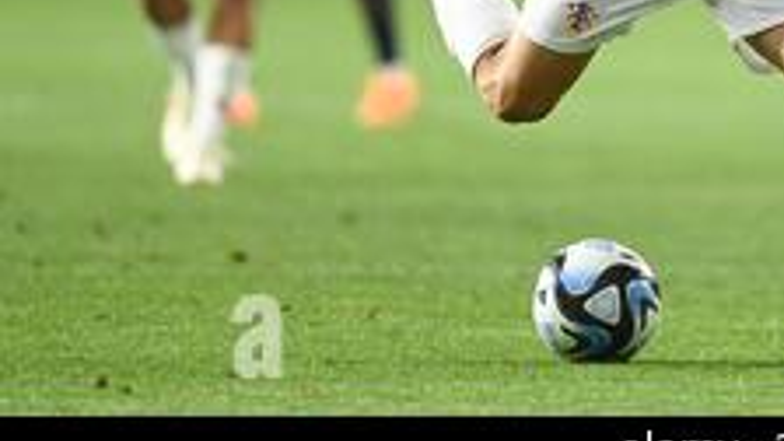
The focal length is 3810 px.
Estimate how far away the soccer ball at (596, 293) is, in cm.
898.4
